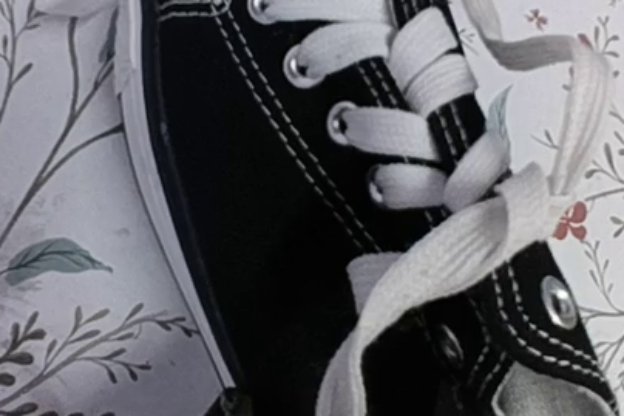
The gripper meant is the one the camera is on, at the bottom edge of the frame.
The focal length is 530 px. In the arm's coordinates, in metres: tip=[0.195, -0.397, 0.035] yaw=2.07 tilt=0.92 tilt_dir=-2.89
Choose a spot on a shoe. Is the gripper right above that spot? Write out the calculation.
Shoe: at (340, 211)
Where the gripper would land: (346, 409)
Gap right in the picture ≈ -0.003 m
Gap up in the picture ≈ 0.039 m
Picture right, in the arm's axes = (cos(yaw), sin(yaw)) = (cos(2.07), sin(2.07)) = (-0.479, 0.878)
Picture up, in the arm's axes = (-sin(yaw), cos(yaw)) = (-0.878, -0.479)
Move = gap right · picture right + gap up · picture up = -0.003 · (-0.479, 0.878) + 0.039 · (-0.878, -0.479) = (-0.033, -0.021) m
Goal = tip + move = (0.195, -0.397) + (-0.033, -0.021) = (0.162, -0.418) m
Length of the move = √((-0.033)² + (-0.021)²) = 0.039 m
Lined up (within 0.02 m)? 0.039 ≥ 0.02, so no
